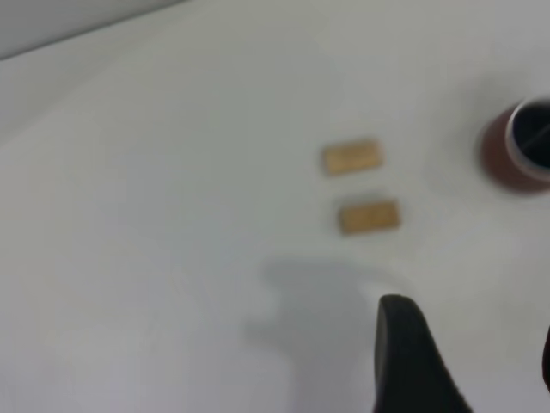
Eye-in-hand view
Question: Camera-to-surface at [471, 72] range, in cm?
Answer: Roughly 60.8 cm.

Question: Along the viewing direction, how far away is the surface at [525, 46], in cm?
Answer: Its depth is about 60.4 cm.

Question: The surface at [525, 46] from the surface at [201, 361], distance, in cm?
Answer: 51.3 cm

Question: Estimate the distance between the camera and the surface at [152, 208]. Report lengths in cm.
Answer: Somewhere near 63.6 cm.

Question: Please compute the straight-line distance between the surface at [471, 72] and the surface at [152, 208]. Report lengths in cm.
Answer: Around 40.5 cm.

Question: What distance separates the surface at [359, 218] from the camera, in cm?
Answer: Maybe 57.1 cm.

